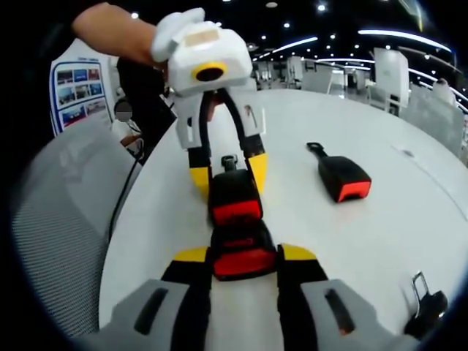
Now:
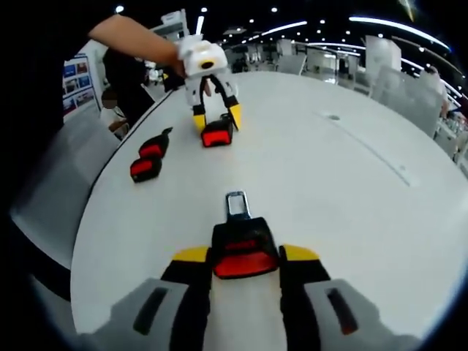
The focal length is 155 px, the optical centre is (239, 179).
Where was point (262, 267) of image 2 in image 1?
moved
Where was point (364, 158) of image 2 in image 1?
[442, 199]
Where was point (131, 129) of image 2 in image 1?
[156, 148]
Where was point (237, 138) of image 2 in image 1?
hidden
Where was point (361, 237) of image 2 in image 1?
out of view
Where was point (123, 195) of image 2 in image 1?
hidden
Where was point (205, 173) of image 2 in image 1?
[360, 250]
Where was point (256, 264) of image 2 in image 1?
moved
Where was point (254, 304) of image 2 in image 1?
moved
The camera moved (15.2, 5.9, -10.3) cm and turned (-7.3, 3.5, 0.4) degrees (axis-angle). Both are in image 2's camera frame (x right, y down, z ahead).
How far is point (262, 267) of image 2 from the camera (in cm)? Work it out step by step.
Match in image 1: it moved, so can't triangulate
Estimated depth ≈ 9.7 cm
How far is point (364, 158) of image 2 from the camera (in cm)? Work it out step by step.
Match in image 1: (442, 199)
Lens distortion: too large to triangulate
Estimated depth ≈ 19.7 cm
